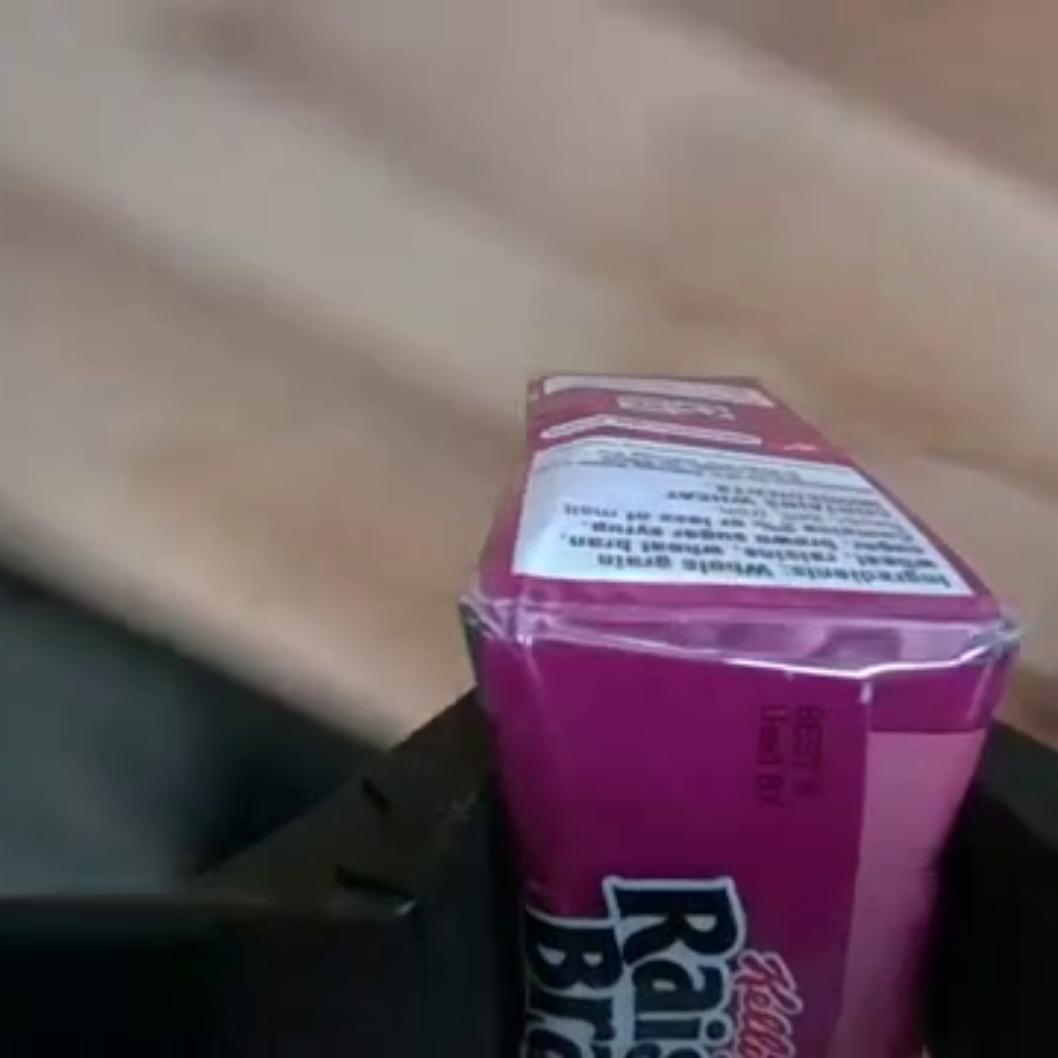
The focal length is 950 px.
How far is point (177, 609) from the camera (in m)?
0.26
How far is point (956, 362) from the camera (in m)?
0.20
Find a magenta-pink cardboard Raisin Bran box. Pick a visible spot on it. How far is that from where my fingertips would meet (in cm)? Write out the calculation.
Where the fingertips would meet: pixel (696, 692), depth ≈ 10.9 cm
Magenta-pink cardboard Raisin Bran box: pixel (718, 692), depth ≈ 6.9 cm
Forward = object depth - fingertip depth = 6.9 - 10.9 = -4.0 cm
Right of the fingertips ≈ -0.2 cm
Down from the fingertips ≈ -0.7 cm
Total distance = √(forward² + right² + down²) = √((-4.0)² + (-0.2)² + (-0.7)²) = 4.1 cm
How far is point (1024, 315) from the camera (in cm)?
19.1
